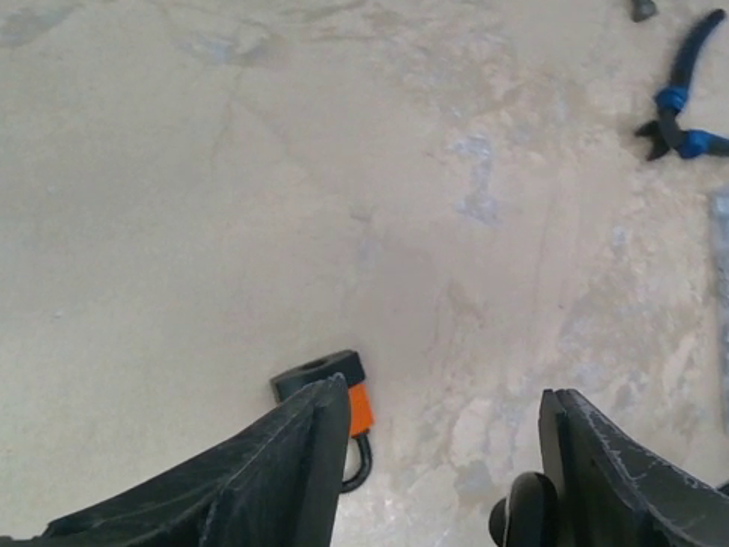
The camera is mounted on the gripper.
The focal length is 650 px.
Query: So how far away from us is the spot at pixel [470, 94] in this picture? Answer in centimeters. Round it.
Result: approximately 41 centimeters
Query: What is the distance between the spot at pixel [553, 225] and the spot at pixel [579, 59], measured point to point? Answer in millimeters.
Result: approximately 123 millimeters
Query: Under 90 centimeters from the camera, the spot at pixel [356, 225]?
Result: yes
